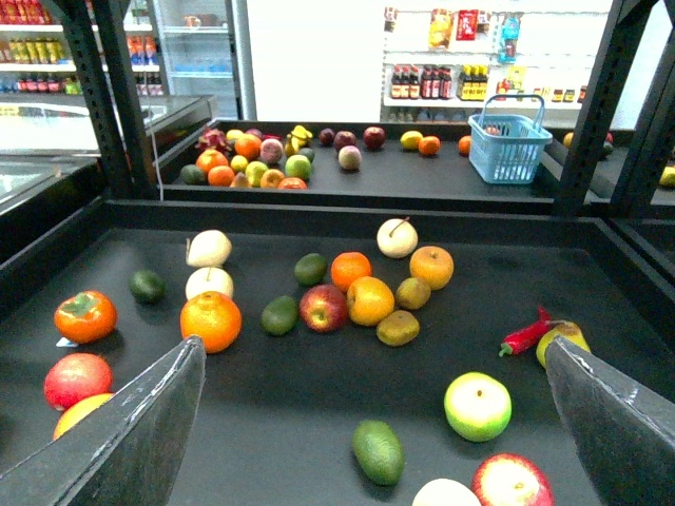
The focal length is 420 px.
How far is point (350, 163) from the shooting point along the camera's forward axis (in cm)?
146.9

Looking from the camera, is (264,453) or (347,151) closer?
(264,453)

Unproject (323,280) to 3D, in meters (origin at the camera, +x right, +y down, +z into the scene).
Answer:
(-0.029, 0.047, 0.871)

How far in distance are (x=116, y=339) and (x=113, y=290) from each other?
160 millimetres

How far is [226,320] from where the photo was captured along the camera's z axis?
0.660 metres

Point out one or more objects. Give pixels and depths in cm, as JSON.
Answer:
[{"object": "blue basket", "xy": [508, 148], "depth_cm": 132.4}, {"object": "red chili", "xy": [524, 333], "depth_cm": 69.6}, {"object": "green apple", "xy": [477, 405], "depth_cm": 53.1}, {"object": "avocado", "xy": [379, 450], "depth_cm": 49.2}]

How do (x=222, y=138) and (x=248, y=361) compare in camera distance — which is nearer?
(x=248, y=361)

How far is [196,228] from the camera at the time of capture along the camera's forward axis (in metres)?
1.050

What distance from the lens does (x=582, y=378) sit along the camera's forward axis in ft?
0.283

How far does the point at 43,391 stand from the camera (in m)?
0.614

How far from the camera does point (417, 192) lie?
1314 mm

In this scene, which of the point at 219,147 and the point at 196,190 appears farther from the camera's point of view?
the point at 219,147

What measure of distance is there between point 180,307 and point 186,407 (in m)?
0.748

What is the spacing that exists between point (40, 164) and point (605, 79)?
1.287 m

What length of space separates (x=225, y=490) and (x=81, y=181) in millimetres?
835

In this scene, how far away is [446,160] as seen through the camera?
5.205 feet

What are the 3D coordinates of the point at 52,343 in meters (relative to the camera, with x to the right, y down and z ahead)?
(-0.481, 0.143, 0.701)

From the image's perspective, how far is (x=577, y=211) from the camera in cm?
100.9
